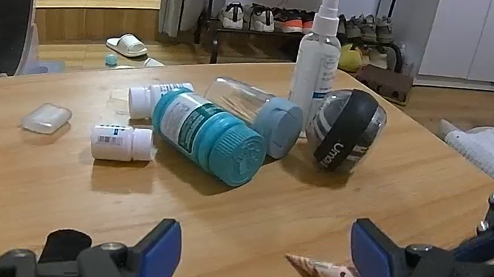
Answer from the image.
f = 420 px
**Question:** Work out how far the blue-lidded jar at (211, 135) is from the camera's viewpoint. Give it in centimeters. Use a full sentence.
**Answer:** The blue-lidded jar at (211, 135) sits 30.4 centimeters from the camera.

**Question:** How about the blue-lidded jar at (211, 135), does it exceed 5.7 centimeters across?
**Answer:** no

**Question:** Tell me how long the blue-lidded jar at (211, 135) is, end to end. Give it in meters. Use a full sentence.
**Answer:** From one end to the other, the blue-lidded jar at (211, 135) is roughly 0.097 meters.

